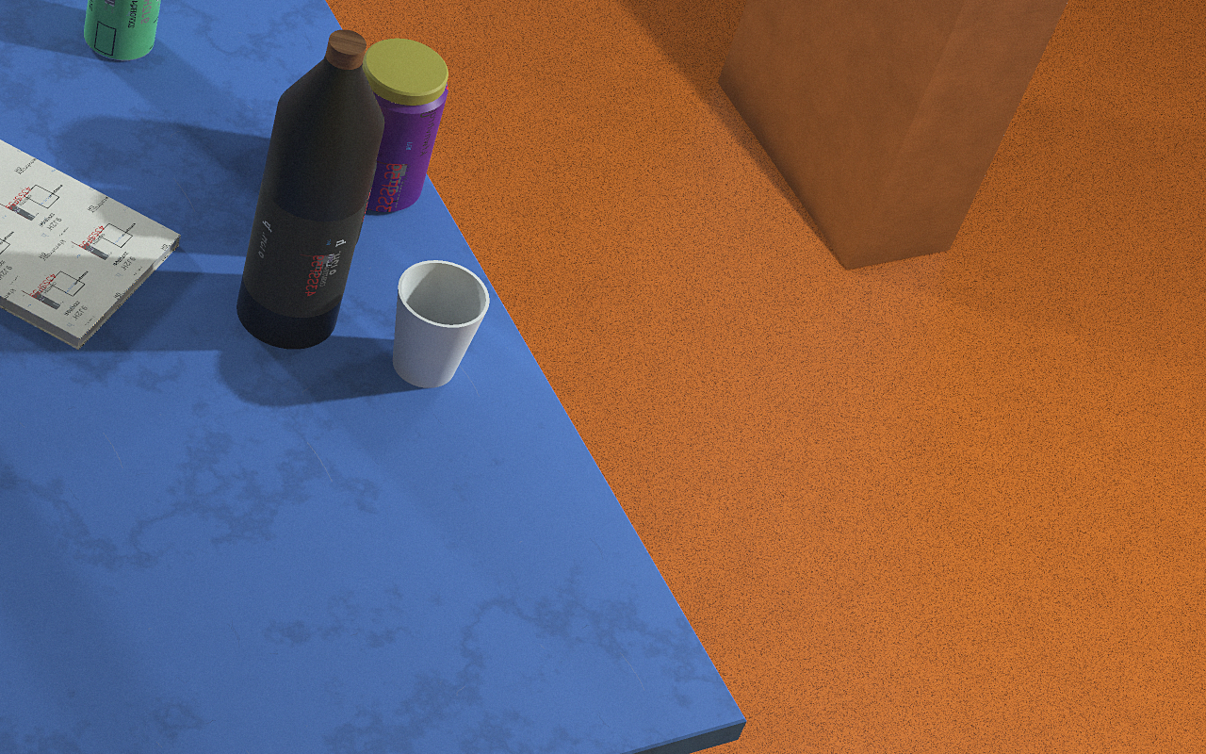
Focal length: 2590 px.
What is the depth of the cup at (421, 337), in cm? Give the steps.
Real size ~ 10.8 cm
Endpoints: (402, 377), (458, 265)
Size in the image = sqrt((458 - 402)**2 + (377 - 265)**2) = 125 px
Depth = focal length * real size / size in the image = 2590 * 10.8 / 125 = 223.8 cm
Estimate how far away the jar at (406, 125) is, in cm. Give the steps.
Real size ~ 15.7 cm
Endpoints: (404, 39), (409, 206)
Size in the image = sqrt((409 - 404)**2 + (206 - 39)**2) = 167 px
Depth = focal length * real size / size in the image = 2590 * 15.7 / 167 = 243.5 cm
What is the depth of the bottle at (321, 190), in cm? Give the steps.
Real size ~ 8.6 cm
Endpoints: (262, 178), (365, 199)
Size in the image = sqrt((365 - 262)**2 + (199 - 178)**2) = 105 px
Depth = focal length * real size / size in the image = 2590 * 8.6 / 105 = 212.1 cm
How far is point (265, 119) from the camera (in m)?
2.421
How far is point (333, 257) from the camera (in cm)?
216.1
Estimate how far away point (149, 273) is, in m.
2.249
